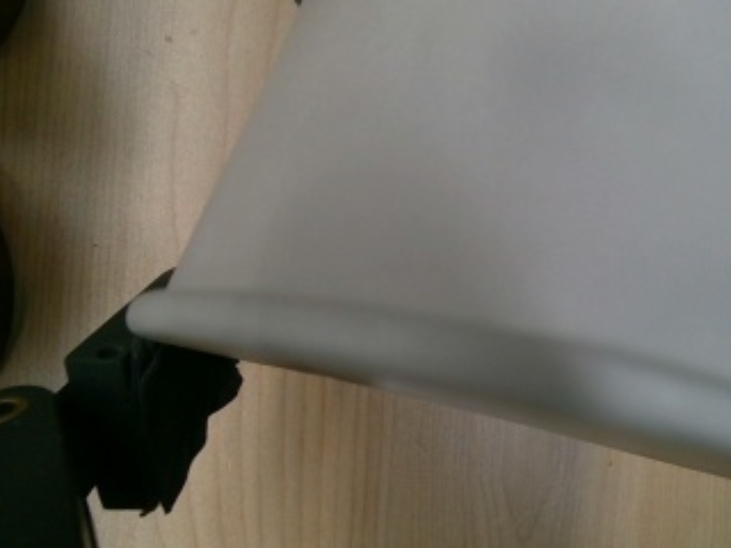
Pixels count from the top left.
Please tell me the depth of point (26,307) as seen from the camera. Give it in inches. It's about 5.9in away.
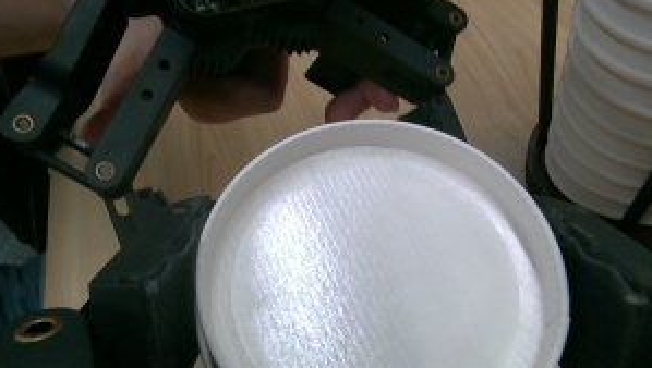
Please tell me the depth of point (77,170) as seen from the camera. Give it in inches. It's about 4.9in away.
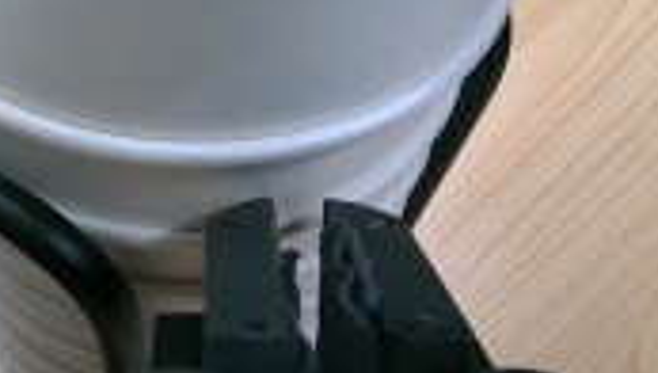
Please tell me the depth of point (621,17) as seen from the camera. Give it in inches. It's about 13.9in away.
